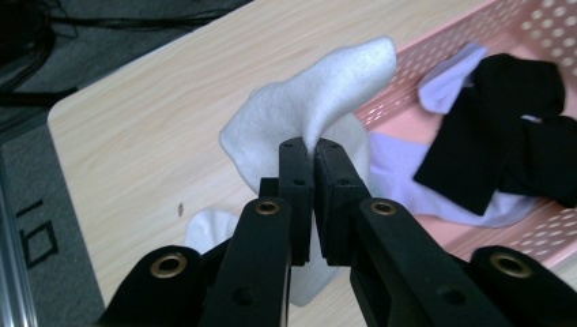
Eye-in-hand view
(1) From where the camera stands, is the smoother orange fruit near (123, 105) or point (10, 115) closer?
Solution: I don't see a smoother orange fruit.
